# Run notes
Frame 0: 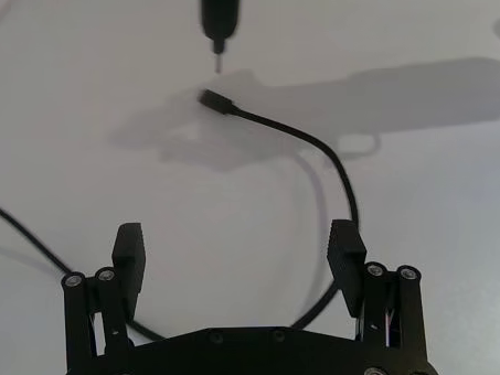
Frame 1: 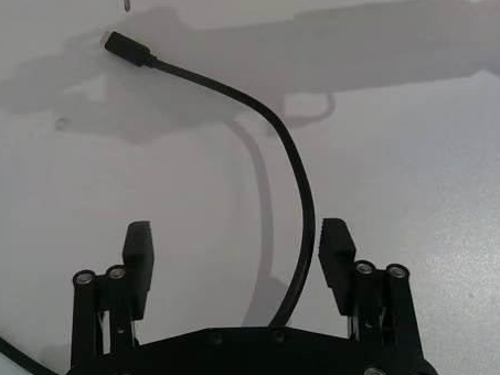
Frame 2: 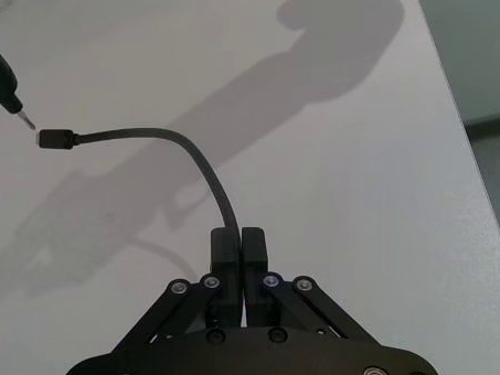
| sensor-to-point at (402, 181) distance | 0.289 m |
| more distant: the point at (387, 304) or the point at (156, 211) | the point at (156, 211) |
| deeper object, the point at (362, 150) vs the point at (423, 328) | the point at (362, 150) |
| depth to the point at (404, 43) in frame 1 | 0.314 m |
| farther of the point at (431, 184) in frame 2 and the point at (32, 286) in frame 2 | the point at (32, 286) in frame 2 |
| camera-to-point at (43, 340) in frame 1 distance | 0.211 m |
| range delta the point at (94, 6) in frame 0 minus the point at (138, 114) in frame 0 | 0.132 m |
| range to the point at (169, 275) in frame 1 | 0.229 m |
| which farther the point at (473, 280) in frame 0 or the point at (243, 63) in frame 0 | the point at (243, 63) in frame 0 |
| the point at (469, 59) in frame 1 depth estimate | 0.309 m |
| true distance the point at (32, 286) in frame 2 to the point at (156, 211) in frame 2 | 0.119 m |
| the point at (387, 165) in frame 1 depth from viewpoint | 0.265 m |
